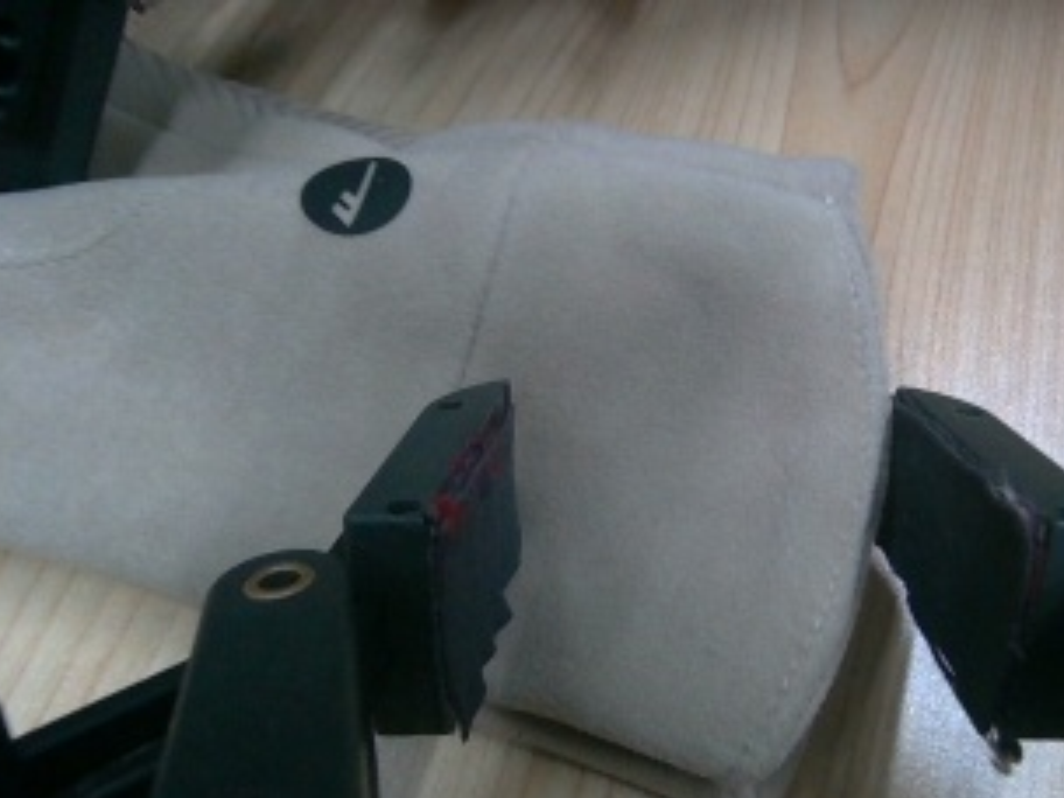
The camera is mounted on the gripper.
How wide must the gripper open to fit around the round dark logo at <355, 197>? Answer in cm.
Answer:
1.7 cm.
